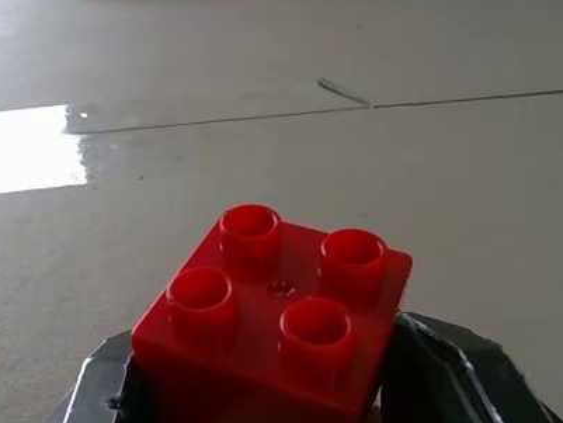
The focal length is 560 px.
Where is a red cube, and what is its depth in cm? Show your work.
Pixel: (259, 346)
Endpoints: (134, 329), (374, 396)
Span in the image = √((374 - 134)² + (396 - 329)²) = 249 px
Actual span ≈ 3.4 cm
Depth = focal length × actual span / span in the image = 560 × 3.4 / 249 = 7.6 cm
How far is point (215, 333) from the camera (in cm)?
7.5
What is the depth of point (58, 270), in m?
0.135
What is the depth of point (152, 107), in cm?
19.7
